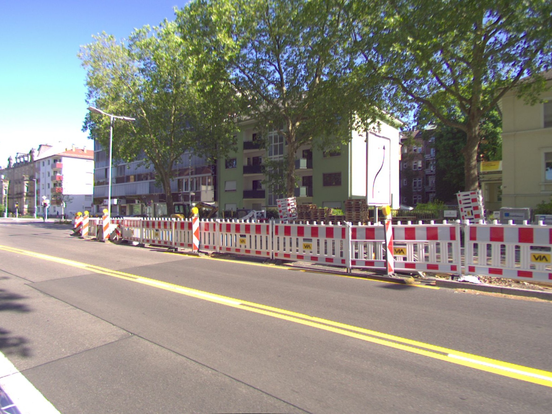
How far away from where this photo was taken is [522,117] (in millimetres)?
25041

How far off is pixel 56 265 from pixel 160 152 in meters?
30.4

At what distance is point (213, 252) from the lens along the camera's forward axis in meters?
11.0

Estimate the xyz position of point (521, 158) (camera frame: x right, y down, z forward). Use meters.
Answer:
(16.97, -3.29, 25.03)

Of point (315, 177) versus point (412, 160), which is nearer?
point (315, 177)

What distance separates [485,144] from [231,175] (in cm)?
4202

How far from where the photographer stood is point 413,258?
14.4 m

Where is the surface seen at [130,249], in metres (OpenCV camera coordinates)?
(-5.50, 1.55, 12.64)

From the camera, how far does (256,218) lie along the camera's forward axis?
25324mm

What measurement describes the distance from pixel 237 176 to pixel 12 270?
1324 inches

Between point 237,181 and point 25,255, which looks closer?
point 25,255

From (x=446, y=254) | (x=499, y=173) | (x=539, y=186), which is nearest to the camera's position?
(x=446, y=254)

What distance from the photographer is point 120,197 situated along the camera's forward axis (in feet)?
190

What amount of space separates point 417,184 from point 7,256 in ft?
264

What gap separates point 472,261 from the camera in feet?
44.7

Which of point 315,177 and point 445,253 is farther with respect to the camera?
point 315,177

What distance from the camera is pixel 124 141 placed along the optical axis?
1550 inches

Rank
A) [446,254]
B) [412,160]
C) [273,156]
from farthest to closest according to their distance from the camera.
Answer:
[412,160]
[273,156]
[446,254]

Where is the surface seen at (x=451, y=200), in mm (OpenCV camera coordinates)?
(32199, -1115, 65764)

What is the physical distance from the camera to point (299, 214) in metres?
25.0

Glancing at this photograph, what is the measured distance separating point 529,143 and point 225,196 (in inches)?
1172

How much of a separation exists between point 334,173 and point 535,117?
15.2m

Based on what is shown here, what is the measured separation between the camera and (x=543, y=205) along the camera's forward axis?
68.2ft
